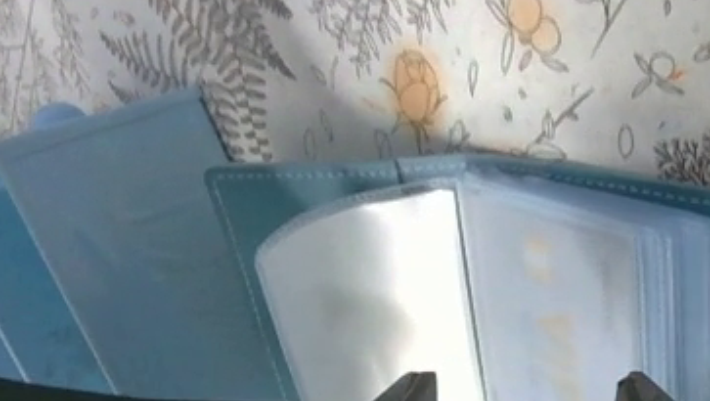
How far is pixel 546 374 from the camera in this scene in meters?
0.210

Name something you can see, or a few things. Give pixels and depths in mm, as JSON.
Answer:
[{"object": "sleeves", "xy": [552, 311], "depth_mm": 201}]

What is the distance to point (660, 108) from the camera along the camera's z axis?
0.569 ft

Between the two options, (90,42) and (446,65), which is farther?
(90,42)

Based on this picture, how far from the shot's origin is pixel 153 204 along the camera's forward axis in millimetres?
291

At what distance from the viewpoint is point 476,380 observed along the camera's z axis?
0.234 m

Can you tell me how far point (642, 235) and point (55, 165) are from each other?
181 mm

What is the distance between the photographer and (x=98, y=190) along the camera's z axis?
281 mm

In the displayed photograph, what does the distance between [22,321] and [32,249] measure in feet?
0.086

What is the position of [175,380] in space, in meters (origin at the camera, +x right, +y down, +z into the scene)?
(-0.055, 0.057, 0.278)

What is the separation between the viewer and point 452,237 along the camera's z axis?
8.56 inches

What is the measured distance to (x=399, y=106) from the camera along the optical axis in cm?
23.7

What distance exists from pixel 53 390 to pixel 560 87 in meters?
0.140

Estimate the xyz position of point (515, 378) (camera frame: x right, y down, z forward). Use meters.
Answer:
(0.043, 0.048, 0.221)

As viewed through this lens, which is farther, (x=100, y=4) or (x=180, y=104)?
(x=100, y=4)

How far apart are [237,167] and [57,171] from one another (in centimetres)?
5.8

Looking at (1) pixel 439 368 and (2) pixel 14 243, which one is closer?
(1) pixel 439 368

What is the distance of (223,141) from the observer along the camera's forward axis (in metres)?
0.313
